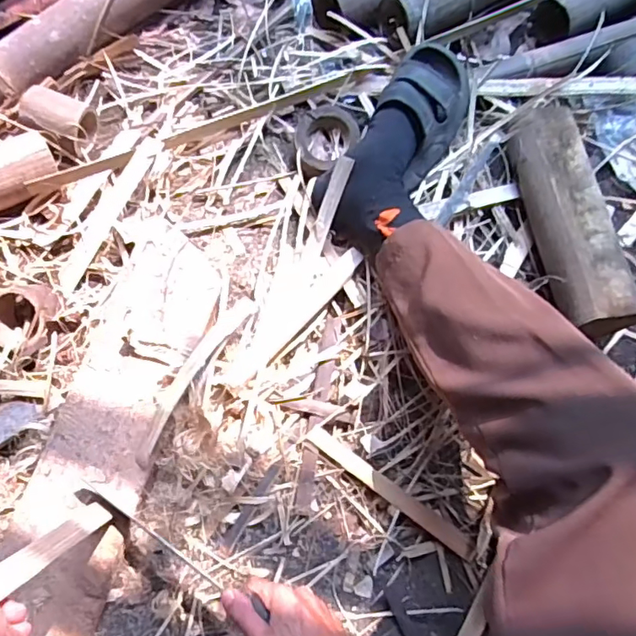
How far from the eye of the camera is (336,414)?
640 mm

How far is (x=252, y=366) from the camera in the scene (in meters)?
0.614

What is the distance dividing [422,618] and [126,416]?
0.396 meters

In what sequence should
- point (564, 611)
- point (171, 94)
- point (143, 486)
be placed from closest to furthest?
point (564, 611) → point (143, 486) → point (171, 94)

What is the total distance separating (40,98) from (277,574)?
0.661 meters

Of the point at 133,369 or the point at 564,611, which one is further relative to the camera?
the point at 133,369

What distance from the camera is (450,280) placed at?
1.801 feet

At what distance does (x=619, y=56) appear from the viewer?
778 mm

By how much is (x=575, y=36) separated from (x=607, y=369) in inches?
23.25

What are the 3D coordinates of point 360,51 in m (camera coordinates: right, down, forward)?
(0.056, -0.369, 0.783)

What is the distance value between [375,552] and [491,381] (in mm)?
266

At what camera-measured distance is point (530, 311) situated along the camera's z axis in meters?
0.505

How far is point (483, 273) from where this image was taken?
54.2cm

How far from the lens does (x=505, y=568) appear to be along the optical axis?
413 mm

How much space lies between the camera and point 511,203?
74.3 centimetres

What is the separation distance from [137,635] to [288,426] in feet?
0.906

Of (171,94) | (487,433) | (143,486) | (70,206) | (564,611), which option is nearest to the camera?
(564,611)

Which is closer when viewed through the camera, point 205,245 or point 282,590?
point 282,590

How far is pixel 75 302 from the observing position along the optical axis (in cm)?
66.1

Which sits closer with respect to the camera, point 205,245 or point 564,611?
point 564,611

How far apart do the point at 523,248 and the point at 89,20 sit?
65.3cm

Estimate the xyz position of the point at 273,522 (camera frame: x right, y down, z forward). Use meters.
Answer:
(-0.053, 0.237, 0.623)

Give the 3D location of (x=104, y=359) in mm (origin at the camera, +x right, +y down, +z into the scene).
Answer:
(-246, 48, 609)
